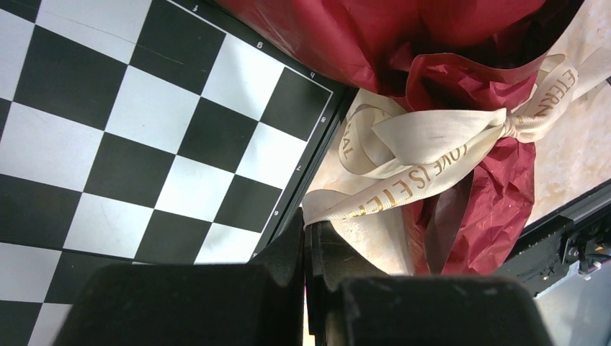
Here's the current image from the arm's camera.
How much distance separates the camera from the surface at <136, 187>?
About 0.171m from the camera.
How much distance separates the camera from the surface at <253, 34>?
About 0.165m from the camera.
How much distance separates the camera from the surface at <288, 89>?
About 0.185m from the camera.
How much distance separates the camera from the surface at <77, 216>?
About 0.164m from the camera.
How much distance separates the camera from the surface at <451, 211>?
About 0.208m from the camera.
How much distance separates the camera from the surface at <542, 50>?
About 0.145m from the camera.
